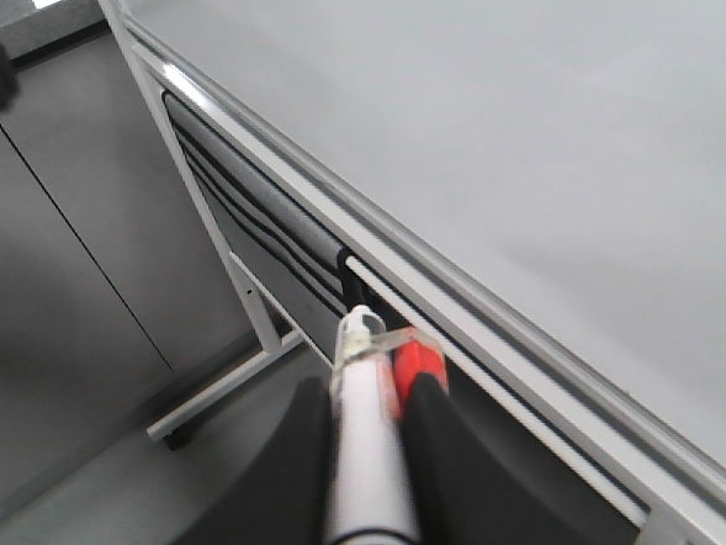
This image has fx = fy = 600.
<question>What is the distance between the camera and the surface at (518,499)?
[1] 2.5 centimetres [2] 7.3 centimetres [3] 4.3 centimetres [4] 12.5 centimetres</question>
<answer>2</answer>
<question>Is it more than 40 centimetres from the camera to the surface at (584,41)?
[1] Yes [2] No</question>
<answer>2</answer>
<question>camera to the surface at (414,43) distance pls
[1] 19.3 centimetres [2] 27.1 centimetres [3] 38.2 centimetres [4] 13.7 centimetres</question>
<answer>2</answer>
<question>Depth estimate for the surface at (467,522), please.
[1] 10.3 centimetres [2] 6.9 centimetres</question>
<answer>2</answer>
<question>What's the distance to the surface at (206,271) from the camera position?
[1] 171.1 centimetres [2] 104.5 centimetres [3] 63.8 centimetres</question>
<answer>2</answer>
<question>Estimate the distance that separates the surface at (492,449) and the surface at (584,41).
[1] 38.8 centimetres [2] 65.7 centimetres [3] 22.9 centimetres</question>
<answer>1</answer>
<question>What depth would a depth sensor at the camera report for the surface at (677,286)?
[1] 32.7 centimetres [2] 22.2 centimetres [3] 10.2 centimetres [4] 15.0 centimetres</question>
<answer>2</answer>
